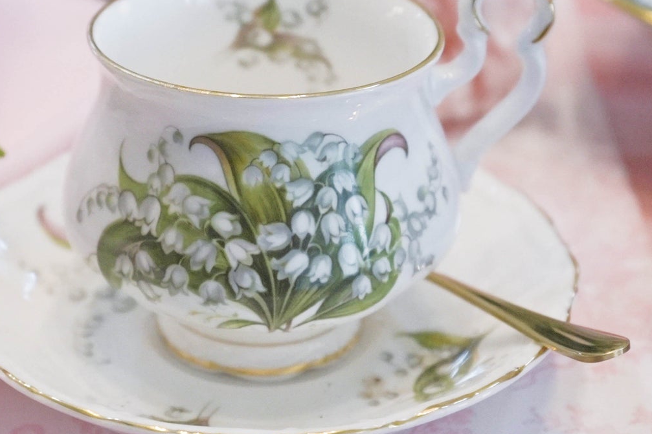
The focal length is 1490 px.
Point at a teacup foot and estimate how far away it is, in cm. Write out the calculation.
Pixel: (256, 348)
Endpoints: (163, 343), (347, 350)
Size in pixels = sqrt((347 - 163)**2 + (350 - 343)**2) = 184 px
True size ~ 4.1 cm
Distance = focal length * true size / size in pixels = 1490 * 4.1 / 184 = 33.2 cm
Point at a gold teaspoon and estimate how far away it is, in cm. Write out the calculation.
Pixel: (541, 325)
Endpoints: (428, 277), (617, 356)
Size in pixels = sqrt((617 - 428)**2 + (356 - 277)**2) = 205 px
True size ~ 4.4 cm
Distance = focal length * true size / size in pixels = 1490 * 4.4 / 205 = 32.0 cm
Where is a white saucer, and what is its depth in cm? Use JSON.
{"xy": [230, 413], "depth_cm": 31.9}
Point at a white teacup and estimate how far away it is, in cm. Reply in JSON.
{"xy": [279, 154], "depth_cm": 30.8}
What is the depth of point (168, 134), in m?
0.312
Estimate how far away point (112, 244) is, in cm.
32.1
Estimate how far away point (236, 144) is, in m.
0.308
